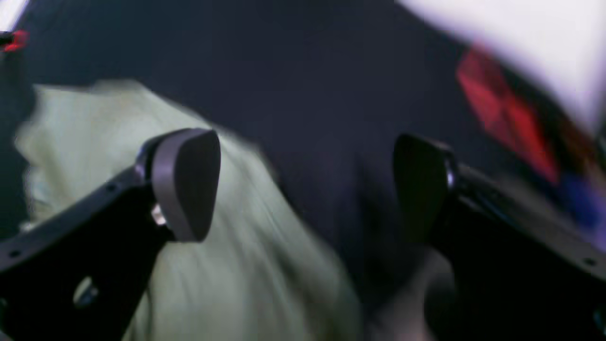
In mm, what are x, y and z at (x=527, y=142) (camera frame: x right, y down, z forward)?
(160, -20, 184)

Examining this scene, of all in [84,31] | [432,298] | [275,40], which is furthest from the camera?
[84,31]

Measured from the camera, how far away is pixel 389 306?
0.196 meters

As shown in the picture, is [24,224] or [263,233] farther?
[24,224]

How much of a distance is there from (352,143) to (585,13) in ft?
0.631

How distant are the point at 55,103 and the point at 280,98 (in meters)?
0.355

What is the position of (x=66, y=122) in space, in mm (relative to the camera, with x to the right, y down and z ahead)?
(-327, -67, 353)

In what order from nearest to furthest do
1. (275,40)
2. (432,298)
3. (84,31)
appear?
(432,298) → (275,40) → (84,31)

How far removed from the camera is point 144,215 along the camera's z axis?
68mm

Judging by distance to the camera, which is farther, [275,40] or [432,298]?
[275,40]

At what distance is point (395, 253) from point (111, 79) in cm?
39.5

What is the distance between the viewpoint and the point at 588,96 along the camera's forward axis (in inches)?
6.96

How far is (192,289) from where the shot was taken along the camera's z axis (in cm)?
25.1

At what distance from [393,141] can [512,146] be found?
0.270 ft

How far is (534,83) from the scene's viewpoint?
0.618 ft

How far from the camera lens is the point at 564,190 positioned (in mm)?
173

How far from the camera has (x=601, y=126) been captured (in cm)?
17.2

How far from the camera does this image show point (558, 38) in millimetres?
188

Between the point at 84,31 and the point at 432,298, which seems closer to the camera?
the point at 432,298

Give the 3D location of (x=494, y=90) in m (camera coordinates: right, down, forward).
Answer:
(0.145, -0.061, 0.196)

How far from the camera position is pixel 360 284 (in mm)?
204

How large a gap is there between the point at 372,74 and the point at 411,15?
0.198ft

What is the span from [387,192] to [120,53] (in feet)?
1.235
